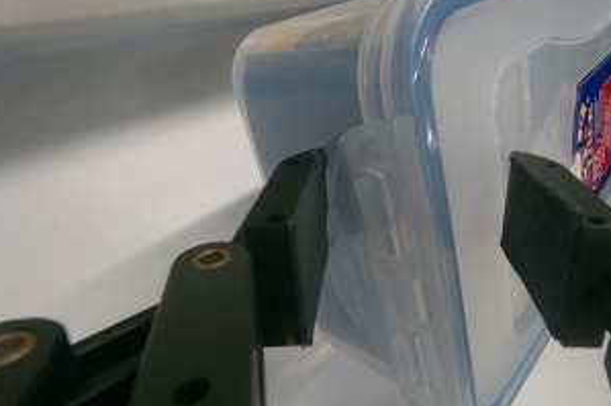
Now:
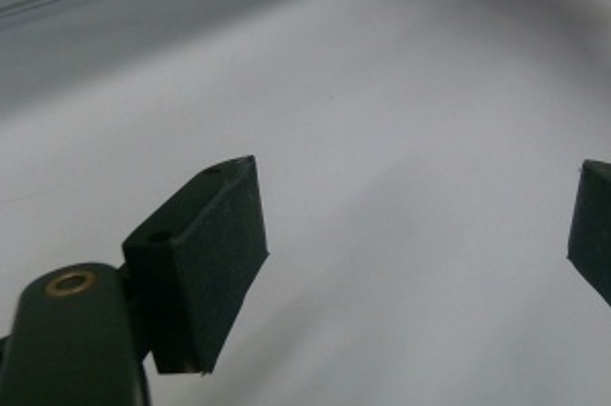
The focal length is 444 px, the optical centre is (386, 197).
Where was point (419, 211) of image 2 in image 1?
[284, 399]
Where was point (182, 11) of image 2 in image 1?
[38, 112]
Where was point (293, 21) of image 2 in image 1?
[180, 142]
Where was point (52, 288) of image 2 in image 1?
on the gripper
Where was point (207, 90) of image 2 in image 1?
[51, 232]
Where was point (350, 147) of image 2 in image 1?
hidden
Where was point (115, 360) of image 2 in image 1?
on the gripper
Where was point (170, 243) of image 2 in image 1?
on the gripper
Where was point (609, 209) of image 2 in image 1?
on the gripper
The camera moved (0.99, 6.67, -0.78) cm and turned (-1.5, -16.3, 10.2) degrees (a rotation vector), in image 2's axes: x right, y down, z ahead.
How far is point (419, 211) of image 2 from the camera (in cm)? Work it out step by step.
Same point in image 1: (284, 399)
Lens distortion: small
Corrected for the turn = (284, 399) rotated by (1.5, 16.3, -10.2) degrees = (447, 386)
Parallax in y = 386 - 211 = 175 px
Pixels from centre = 386 - 197 = 189 px
Depth = (focal length * move down - pixels from centre * move ahead) / parallax = (444 * 6.67 - 189 * (-0.78)) / 175 = (2961.48 - (-147.42)) / 175 = 3108.9 / 175 = 17.8 cm
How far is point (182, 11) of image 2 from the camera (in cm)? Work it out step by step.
Same point in image 1: (38, 112)
Lens distortion: small
Corrected for the turn = (38, 112) rotated by (1.5, 16.3, -10.2) degrees = (199, 157)
Parallax in y = 157 - 11 = 146 px
Pixels from centre = 157 - 197 = -40 px
Depth = (focal length * move down - pixels from centre * move ahead) / parallax = (444 * 6.67 - (-40) * (-0.78)) / 146 = (2961.48 - 31.2) / 146 = 2930.28 / 146 = 20.1 cm
